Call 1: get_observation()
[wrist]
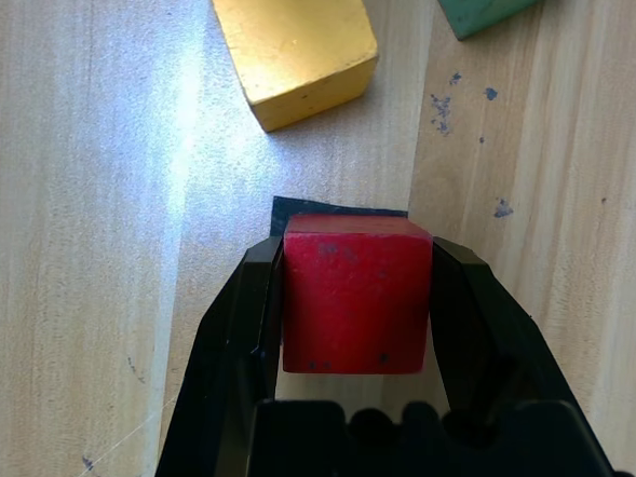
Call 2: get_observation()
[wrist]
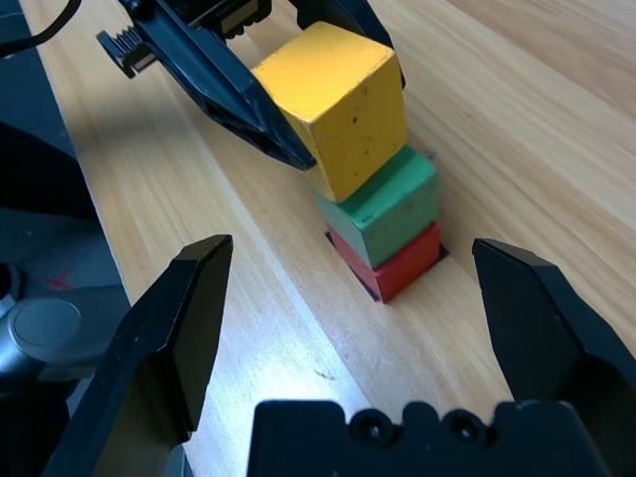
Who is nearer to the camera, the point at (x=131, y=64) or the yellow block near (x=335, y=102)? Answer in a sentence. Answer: Pretty sure it's the yellow block near (x=335, y=102).
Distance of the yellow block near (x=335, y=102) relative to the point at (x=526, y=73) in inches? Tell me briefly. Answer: Around 8.3 in, point to point.
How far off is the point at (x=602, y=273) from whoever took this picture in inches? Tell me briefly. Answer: 8.1 in from the camera.
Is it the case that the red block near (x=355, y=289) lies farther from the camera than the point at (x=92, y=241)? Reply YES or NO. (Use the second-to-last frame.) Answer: NO
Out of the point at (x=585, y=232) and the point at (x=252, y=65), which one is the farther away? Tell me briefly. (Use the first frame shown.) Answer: The point at (x=585, y=232), by depth.
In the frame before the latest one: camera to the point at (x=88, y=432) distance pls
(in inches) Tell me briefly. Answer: Depth: 6.1 in.
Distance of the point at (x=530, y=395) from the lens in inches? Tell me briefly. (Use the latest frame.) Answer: Around 3.8 in.
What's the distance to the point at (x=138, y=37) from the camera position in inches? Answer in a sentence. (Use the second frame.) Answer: The camera is 6.4 in from the point at (x=138, y=37).
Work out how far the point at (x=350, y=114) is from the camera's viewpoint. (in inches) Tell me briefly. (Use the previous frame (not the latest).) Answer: Roughly 6.0 in.
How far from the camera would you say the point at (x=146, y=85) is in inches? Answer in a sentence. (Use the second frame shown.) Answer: Its depth is about 14.4 in.
